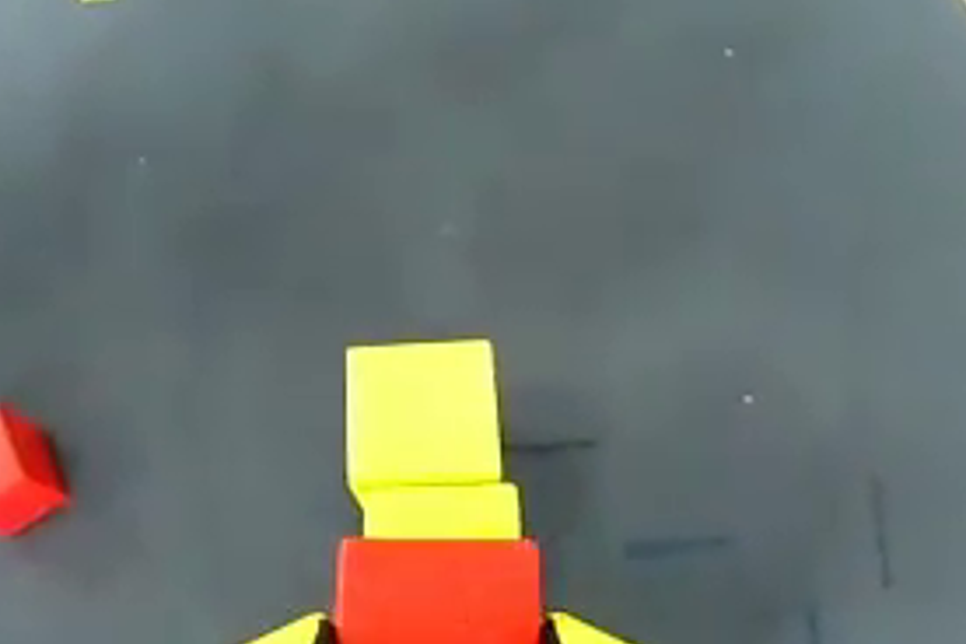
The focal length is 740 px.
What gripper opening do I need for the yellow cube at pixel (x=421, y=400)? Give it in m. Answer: roughly 0.029 m
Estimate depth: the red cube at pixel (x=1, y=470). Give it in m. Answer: Approximately 0.204 m.
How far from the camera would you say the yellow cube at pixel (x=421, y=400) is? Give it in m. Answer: Somewhere near 0.149 m.
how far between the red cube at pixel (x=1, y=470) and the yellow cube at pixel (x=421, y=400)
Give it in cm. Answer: Around 15.4 cm.
